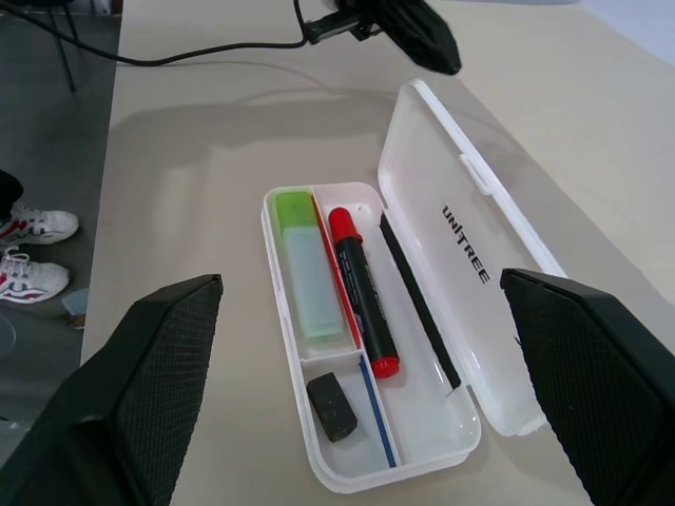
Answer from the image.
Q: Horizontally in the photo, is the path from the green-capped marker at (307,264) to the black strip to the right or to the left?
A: right
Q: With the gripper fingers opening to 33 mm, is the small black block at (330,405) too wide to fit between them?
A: no
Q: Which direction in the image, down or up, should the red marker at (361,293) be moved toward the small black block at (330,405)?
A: down
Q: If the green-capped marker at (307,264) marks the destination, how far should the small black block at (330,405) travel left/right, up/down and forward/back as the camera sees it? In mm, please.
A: 15 to the left, 71 up, 61 forward
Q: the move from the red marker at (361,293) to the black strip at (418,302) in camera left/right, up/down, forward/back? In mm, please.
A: 37 to the right, 6 down, 10 forward
